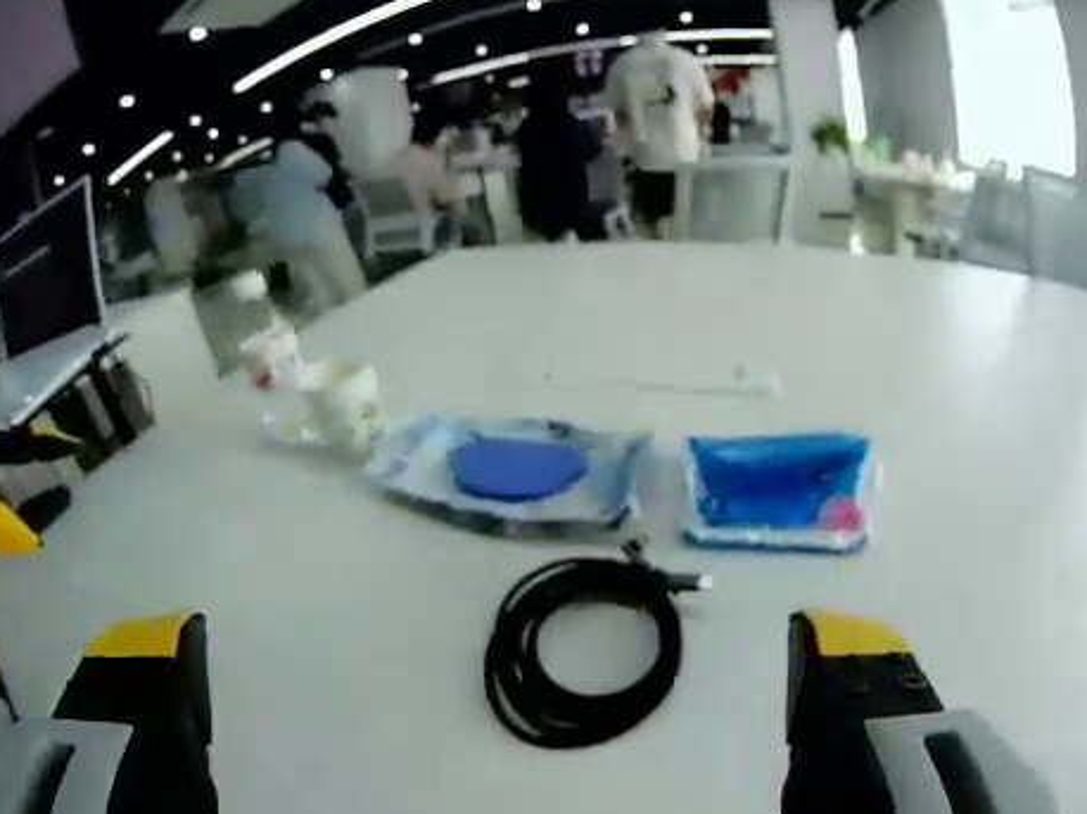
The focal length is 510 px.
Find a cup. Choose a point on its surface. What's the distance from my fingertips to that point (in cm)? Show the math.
Where the fingertips would meet: at (536, 606), depth ≈ 12.8 cm
Cup: at (338, 388), depth ≈ 40.5 cm
Ahead = object depth − fingertip depth = 40.5 − 12.8 = 27.7 cm
Right of the fingertips ≈ -14.1 cm
Down from the fingertips ≈ -6.6 cm
Straight-line distance = √(ahead² + right² + down²) = √(27.7² + (-14.1)² + (-6.6)²) = 31.8 cm
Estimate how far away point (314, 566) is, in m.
0.331
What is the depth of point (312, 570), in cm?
32.6
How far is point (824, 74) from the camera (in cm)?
348.6
